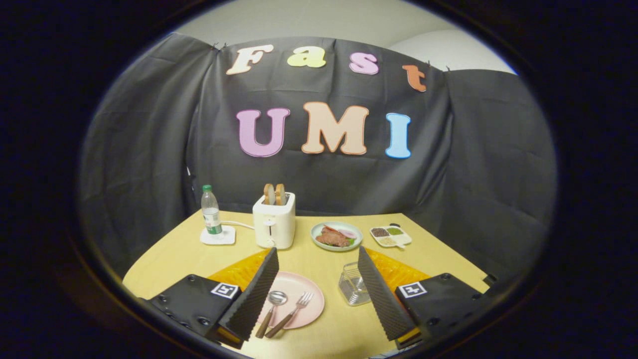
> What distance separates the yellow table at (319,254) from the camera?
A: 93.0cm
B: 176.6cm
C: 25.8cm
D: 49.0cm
D
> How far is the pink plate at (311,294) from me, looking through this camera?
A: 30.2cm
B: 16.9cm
A
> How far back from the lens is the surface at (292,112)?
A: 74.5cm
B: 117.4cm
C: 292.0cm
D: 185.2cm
A
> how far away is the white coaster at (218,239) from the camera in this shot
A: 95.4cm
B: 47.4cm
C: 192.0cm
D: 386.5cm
B
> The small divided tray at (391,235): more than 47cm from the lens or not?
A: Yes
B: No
A
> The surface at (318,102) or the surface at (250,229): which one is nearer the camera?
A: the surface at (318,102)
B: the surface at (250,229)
B
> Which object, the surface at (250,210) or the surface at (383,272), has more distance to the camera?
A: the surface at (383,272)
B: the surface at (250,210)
B
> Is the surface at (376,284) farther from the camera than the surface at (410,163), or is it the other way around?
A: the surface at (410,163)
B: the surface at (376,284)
A
